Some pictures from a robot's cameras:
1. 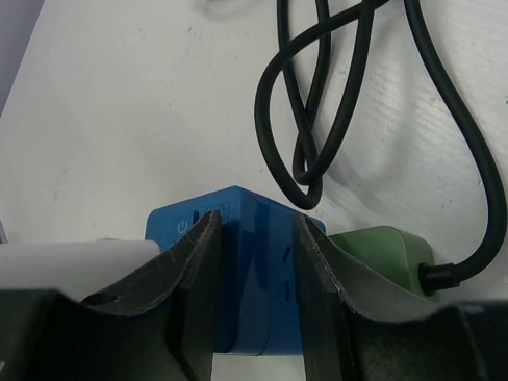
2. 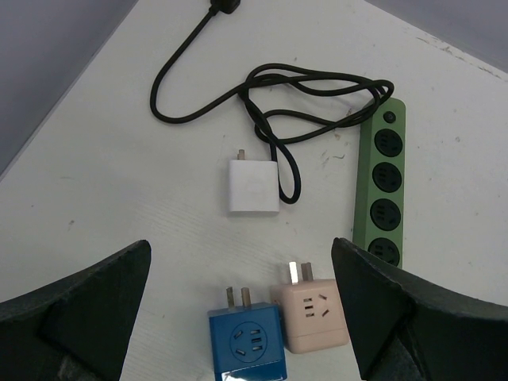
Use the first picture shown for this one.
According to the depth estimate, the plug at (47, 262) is 0.124 m from the camera.
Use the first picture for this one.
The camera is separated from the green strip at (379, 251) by 0.174 m.
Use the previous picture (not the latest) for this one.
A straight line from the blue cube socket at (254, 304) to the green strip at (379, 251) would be 0.062 m long.
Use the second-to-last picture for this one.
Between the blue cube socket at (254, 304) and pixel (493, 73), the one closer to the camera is the blue cube socket at (254, 304).
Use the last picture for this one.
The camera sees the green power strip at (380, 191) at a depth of 0.346 m.
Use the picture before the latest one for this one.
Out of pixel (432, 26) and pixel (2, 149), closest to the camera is pixel (432, 26).
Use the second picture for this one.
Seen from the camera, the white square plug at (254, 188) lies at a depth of 0.320 m.
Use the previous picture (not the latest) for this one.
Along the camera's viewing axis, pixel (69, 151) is 0.448 m out.
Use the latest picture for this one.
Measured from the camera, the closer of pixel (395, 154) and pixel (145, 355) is pixel (145, 355).
